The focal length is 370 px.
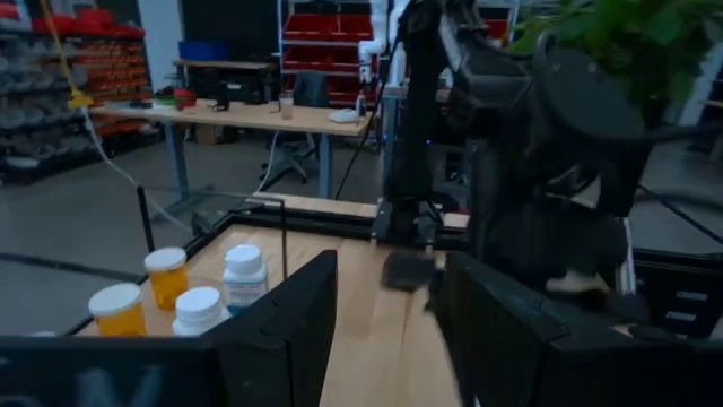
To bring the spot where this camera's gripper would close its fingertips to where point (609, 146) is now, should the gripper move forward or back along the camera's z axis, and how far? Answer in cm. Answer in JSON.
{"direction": "forward", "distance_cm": 10.4}

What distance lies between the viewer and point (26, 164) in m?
3.260

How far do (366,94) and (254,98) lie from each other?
0.852m

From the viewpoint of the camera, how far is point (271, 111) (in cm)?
262.6

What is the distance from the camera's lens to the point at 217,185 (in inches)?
131.70

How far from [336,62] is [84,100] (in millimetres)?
3216

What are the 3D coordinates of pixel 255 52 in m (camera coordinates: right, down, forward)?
(-1.430, -2.044, 4.818)

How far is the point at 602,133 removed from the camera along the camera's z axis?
21.1cm

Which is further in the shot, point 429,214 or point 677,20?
point 429,214

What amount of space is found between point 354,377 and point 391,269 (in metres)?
0.231

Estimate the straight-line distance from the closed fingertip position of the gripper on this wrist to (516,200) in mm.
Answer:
185

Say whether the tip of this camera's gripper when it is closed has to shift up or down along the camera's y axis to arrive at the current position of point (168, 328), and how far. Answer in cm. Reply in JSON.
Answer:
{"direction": "down", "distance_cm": 12.4}

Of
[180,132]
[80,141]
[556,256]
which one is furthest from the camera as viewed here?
[80,141]

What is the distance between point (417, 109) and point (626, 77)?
274 mm

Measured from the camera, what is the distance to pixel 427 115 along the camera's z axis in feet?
1.933

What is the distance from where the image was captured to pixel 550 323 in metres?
0.064

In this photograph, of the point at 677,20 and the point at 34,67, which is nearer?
the point at 677,20

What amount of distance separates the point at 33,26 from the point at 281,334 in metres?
4.848

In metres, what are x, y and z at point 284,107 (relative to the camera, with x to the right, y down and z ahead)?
(-0.535, -0.664, 2.449)

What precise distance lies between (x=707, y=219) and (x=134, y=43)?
6.163 metres

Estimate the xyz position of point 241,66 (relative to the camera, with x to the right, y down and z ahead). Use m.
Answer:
(-1.443, -1.657, 4.280)

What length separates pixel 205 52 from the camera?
439.1 cm

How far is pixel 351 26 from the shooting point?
186.07 inches

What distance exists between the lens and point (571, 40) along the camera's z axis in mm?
421

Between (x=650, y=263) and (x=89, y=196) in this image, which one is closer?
(x=650, y=263)

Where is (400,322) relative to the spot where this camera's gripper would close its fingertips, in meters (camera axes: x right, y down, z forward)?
(0.042, 0.145, 0.411)

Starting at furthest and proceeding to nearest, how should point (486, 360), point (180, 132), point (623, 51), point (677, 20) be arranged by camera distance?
point (180, 132), point (623, 51), point (677, 20), point (486, 360)
